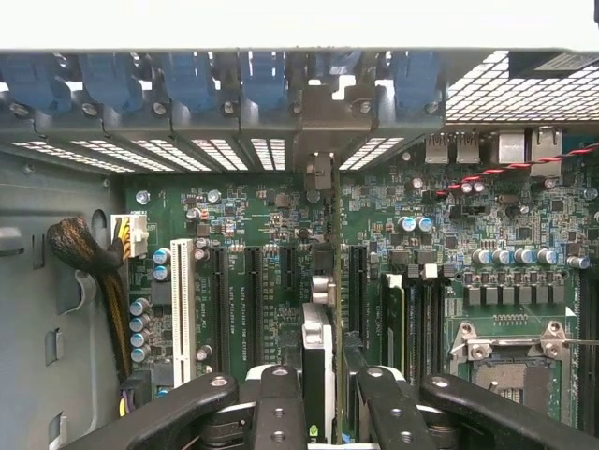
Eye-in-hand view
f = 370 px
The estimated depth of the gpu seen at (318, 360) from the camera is 13.2 cm.
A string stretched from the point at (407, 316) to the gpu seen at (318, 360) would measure 10.4 cm.
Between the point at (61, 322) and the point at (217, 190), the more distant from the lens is the point at (217, 190).
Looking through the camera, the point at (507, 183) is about 22.3 cm away.
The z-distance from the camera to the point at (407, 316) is 21.9 cm.
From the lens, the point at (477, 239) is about 22.3 cm away.
